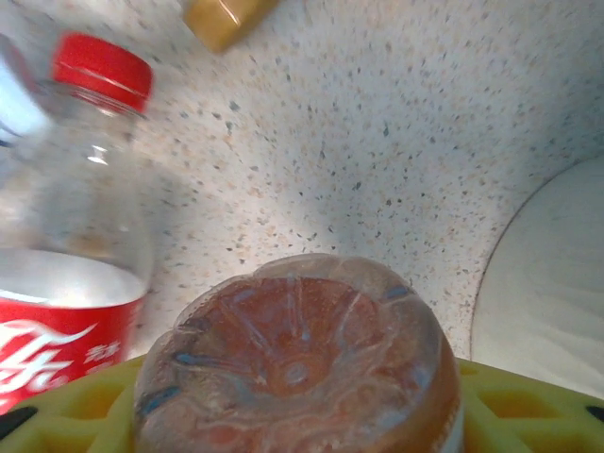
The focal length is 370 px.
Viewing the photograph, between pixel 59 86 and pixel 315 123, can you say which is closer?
pixel 59 86

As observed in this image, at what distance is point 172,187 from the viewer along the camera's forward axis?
0.548ft

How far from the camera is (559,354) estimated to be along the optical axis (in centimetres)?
15.4

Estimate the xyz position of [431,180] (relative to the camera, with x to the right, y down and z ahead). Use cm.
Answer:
(7.0, -2.7, 20.3)

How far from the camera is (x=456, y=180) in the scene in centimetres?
20.7

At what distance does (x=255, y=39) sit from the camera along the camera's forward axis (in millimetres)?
168

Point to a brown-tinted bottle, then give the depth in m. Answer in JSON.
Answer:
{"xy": [293, 359], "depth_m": 0.067}

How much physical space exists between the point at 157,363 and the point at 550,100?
25.1 centimetres

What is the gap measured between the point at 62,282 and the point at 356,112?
146 millimetres

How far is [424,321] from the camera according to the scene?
7.1 cm

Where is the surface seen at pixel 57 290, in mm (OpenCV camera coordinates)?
(-72, 18, 107)

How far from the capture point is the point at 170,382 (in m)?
0.064

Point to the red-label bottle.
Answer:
[66, 246]

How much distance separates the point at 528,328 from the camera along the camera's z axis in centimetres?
17.1

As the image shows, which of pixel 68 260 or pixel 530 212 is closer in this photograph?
pixel 68 260

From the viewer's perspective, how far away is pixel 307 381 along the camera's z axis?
0.208 ft

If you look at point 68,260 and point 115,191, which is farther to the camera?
point 115,191

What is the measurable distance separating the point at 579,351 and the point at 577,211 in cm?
6.9

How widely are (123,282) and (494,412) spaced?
11.3 cm
